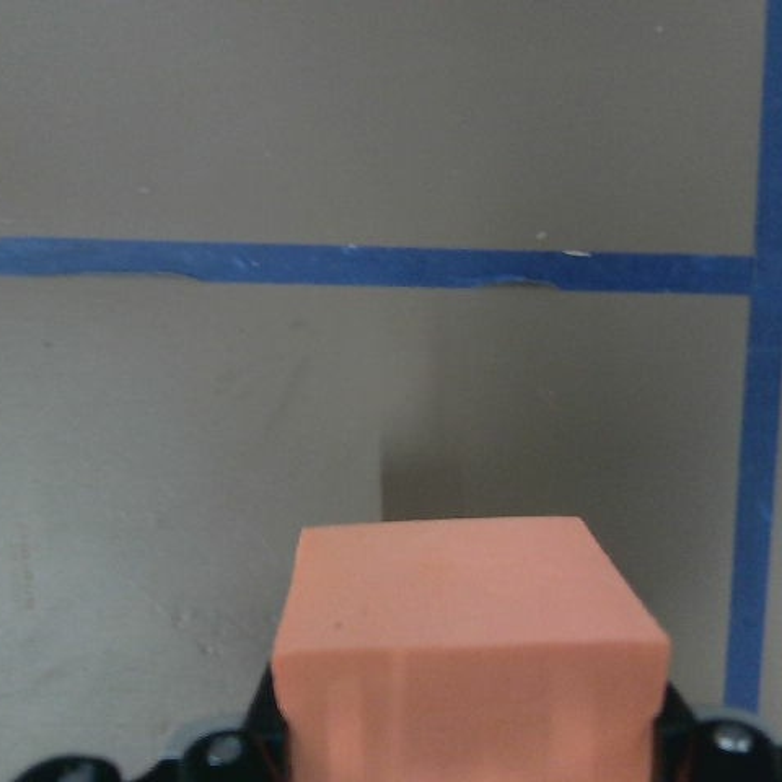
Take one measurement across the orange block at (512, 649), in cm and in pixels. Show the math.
Physical span ≈ 6.1 cm
Edges: (274, 649), (668, 649)
Apparent span = 668 - 274 = 394 px
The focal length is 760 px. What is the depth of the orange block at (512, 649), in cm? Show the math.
Distance = focal length * physical span / apparent span = 760 * 6.1 / 394 = 11.8 cm
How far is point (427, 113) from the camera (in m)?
0.185
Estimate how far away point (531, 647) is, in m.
0.116
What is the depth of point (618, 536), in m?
0.200
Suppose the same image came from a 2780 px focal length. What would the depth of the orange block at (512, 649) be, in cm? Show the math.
Distance = focal length * physical span / apparent span = 2780 * 6.1 / 394 = 43.0 cm
